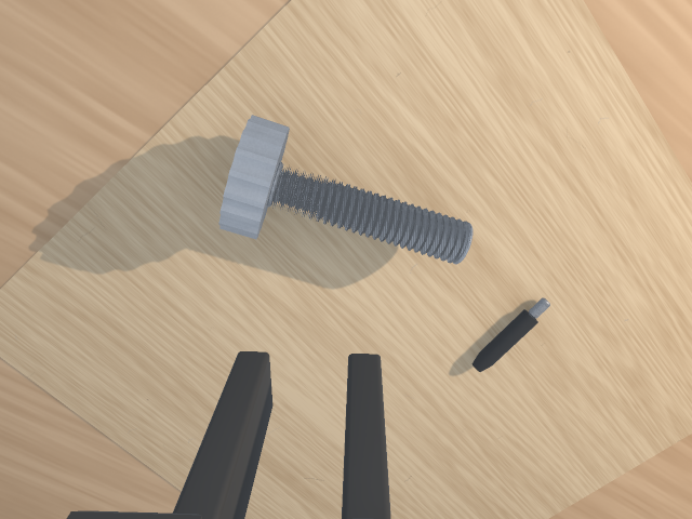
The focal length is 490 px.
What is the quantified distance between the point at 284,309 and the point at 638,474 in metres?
0.242

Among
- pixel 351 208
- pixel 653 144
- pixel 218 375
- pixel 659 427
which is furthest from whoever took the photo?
pixel 659 427

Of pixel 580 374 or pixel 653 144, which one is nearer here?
pixel 653 144

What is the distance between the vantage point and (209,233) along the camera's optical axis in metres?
0.236

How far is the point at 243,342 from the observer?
0.848 feet

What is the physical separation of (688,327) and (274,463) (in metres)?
0.242

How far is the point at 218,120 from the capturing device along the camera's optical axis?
0.217m

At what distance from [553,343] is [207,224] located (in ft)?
0.625

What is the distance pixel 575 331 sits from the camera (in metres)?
0.263

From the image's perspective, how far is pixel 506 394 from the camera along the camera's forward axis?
0.276 m

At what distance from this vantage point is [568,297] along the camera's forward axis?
0.838 feet

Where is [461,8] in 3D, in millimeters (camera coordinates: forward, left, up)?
(204, -48, 104)

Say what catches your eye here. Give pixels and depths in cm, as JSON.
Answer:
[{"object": "bolt", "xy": [328, 200], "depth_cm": 20.0}, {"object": "plug", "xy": [509, 335], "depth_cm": 25.3}]

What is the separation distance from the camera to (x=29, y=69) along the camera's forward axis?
0.682 feet

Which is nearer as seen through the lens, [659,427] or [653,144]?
[653,144]

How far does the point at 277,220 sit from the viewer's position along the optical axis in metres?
0.235

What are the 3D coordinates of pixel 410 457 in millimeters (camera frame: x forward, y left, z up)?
(291, -38, -117)

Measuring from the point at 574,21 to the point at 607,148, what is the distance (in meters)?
0.059
